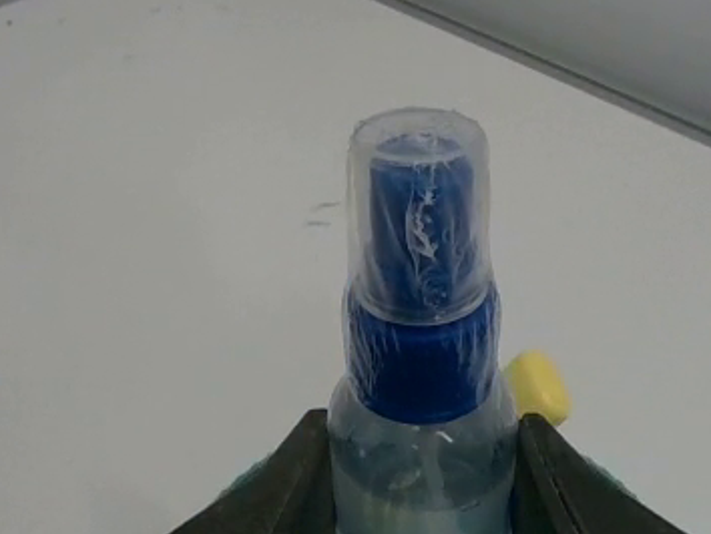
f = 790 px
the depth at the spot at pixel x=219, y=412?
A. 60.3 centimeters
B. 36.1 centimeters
B
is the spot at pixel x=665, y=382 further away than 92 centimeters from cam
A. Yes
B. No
B
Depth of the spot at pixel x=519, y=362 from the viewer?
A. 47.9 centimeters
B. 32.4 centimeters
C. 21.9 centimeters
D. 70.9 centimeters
C
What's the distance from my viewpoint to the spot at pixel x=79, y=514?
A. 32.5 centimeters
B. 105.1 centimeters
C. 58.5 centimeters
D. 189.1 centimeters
A
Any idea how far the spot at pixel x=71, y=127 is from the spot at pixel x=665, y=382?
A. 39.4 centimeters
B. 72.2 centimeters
A
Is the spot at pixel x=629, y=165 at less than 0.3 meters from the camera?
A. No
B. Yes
A
